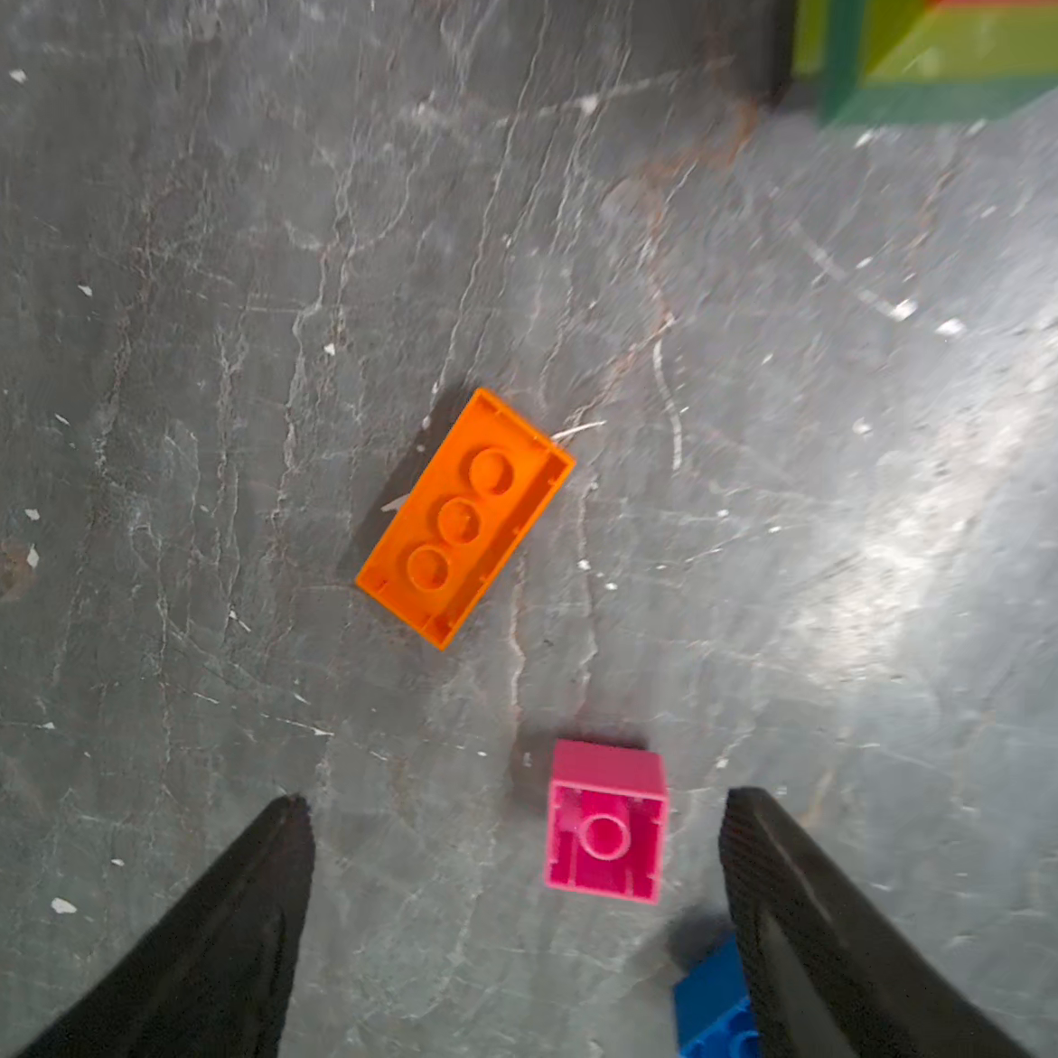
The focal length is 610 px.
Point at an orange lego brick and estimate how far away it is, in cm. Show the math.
Location: (497, 468)
Edge pixels: (394, 613), (529, 424)
Size in pixels = √((529 − 394)² + (613 − 424)²) = 232 px
True size ≈ 6.3 cm
Distance = focal length × true size ÷ size in pixels = 610 × 6.3 ÷ 232 = 16.6 cm
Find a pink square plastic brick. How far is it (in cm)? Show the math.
Location: (605, 784)
Edge pixels: (549, 815), (665, 827)
Size in pixels = √((665 − 549)² + (827 − 815)²) = 117 px
True size ≈ 3.4 cm
Distance = focal length × true size ÷ size in pixels = 610 × 3.4 ÷ 117 = 17.7 cm
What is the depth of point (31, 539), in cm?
20.3
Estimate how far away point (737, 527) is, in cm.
16.8
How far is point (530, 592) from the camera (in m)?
0.181
